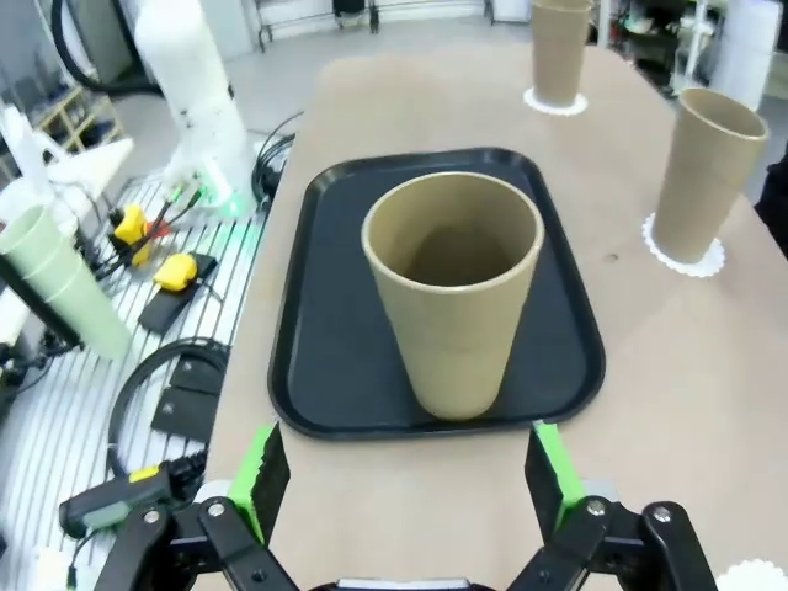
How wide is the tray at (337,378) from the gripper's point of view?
26.1cm
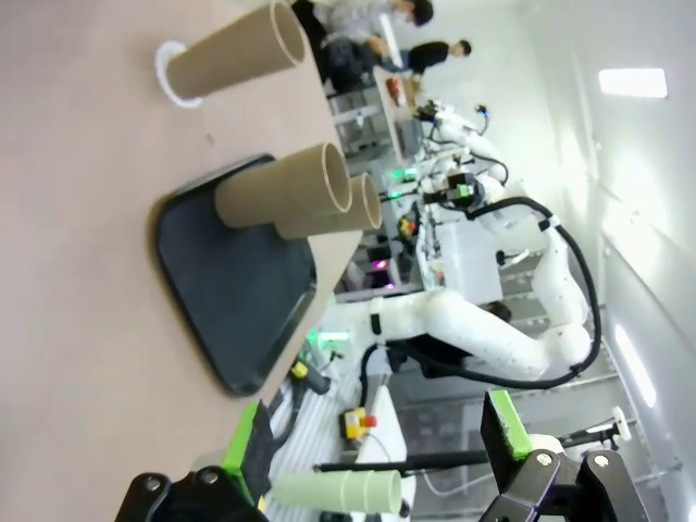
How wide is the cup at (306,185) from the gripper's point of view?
7.1cm
